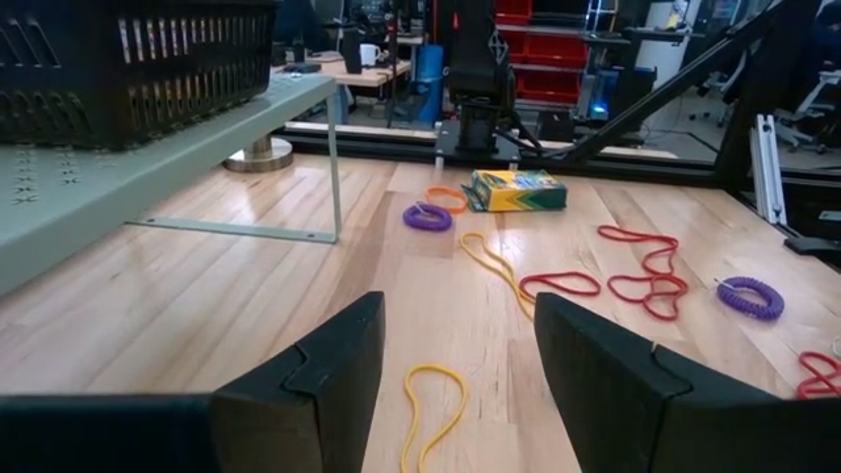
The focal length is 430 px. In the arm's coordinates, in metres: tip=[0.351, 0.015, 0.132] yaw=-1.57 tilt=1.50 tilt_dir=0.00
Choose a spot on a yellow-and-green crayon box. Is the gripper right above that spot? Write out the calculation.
Yellow-and-green crayon box: at (513, 191)
Spot straight below the gripper: below the image
Gap right in the image ≈ 0.094 m
Gap up in the image ≈ 0.382 m
Image right, in the arm's axes = (cos(yaw), sin(yaw)) = (cos(-1.57), sin(-1.57)) = (0.001, -1.000)
Image up, in the arm's axes = (-sin(yaw), cos(yaw)) = (1.000, 0.001)
Move = gap right × image right + gap up × image up = 0.094 × (0.001, -1.000) + 0.382 × (1.000, 0.001) = (0.382, -0.094) m
Goal = tip + move = (0.351, 0.015) + (0.382, -0.094) = (0.733, -0.079) m
Distance to move = √(0.382² + (-0.094)²) = 0.393 m
Lined up (within 0.02 m)? 0.393 ≥ 0.02, so no
